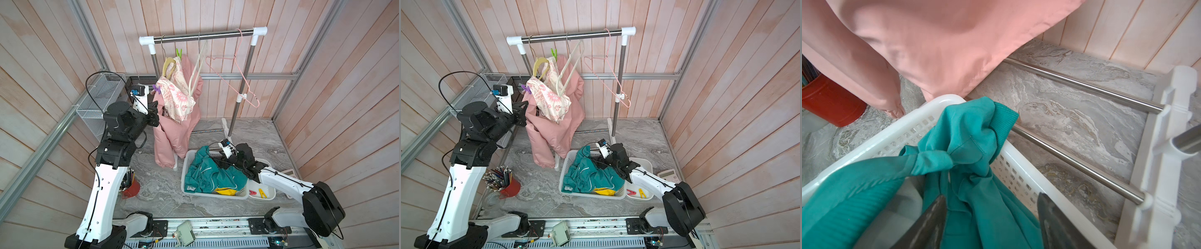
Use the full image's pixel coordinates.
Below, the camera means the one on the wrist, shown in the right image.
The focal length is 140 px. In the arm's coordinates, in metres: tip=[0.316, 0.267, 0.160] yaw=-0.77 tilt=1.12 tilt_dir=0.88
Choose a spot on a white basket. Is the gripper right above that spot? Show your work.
White basket: at (940, 101)
Where the gripper would land: (1000, 209)
Gap right in the picture ≈ -0.091 m
Gap up in the picture ≈ 0.136 m
Picture right, in the arm's axes = (cos(yaw), sin(yaw)) = (cos(-0.77), sin(-0.77)) = (0.718, -0.696)
Picture up, in the arm's axes = (-sin(yaw), cos(yaw)) = (0.696, 0.718)
Move = gap right × picture right + gap up × picture up = -0.091 × (0.718, -0.696) + 0.136 × (0.696, 0.718) = (0.029, 0.161) m
Goal = tip + move = (0.316, 0.267) + (0.029, 0.161) = (0.345, 0.428) m
Distance to move = √(0.029² + 0.161²) = 0.164 m
Lined up (within 0.02 m)? 0.164 ≥ 0.02, so no
